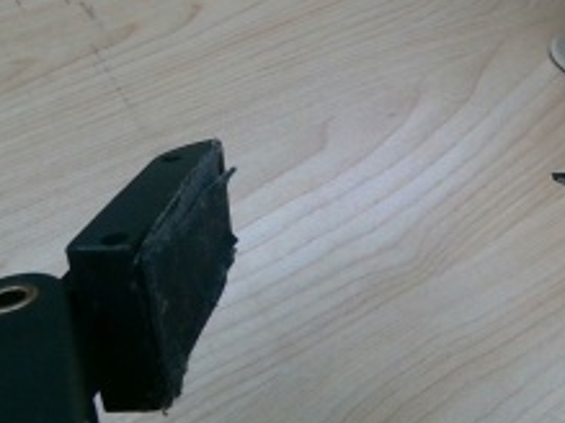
Point (19, 388) sits 62 millimetres from the camera.
Comparing how far point (218, 168) and point (24, 150) are from the camera, the farther is point (24, 150).
Comparing how far point (527, 398) and point (509, 254) are from the camera, the farther is point (509, 254).
The camera sees point (486, 272) at a depth of 205 millimetres.
In camera coordinates, point (305, 315) has a depth of 199 millimetres.
